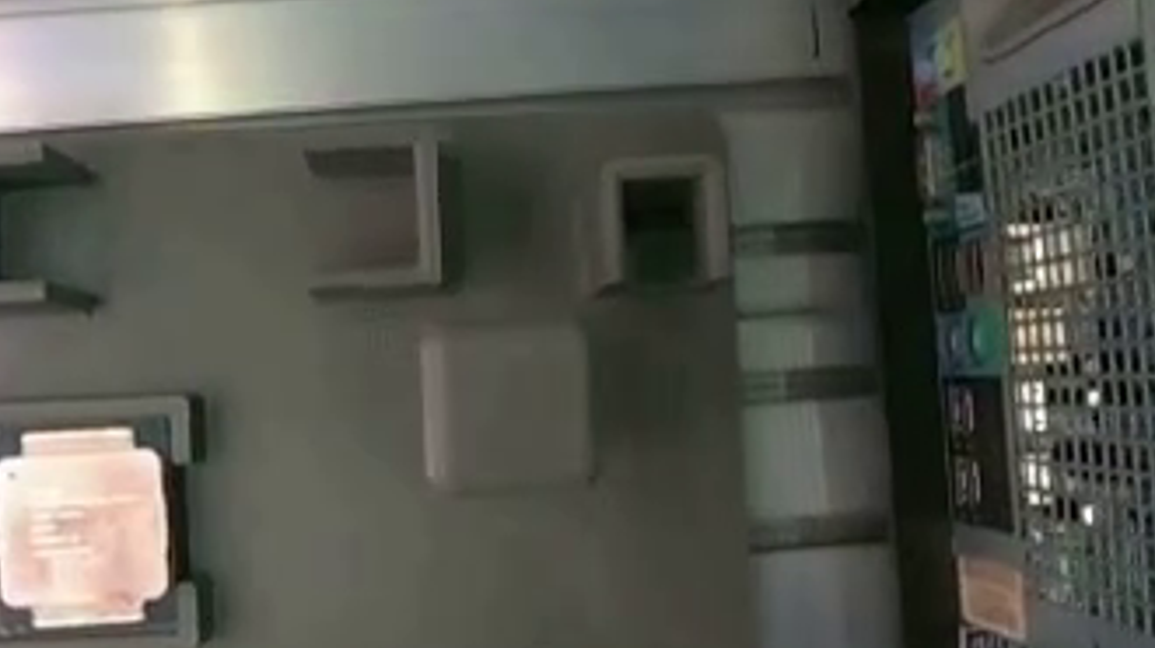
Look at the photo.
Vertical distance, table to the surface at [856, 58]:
0.6 in
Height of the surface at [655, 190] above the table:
1.3 in
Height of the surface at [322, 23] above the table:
0.0 in
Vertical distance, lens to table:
14.7 in
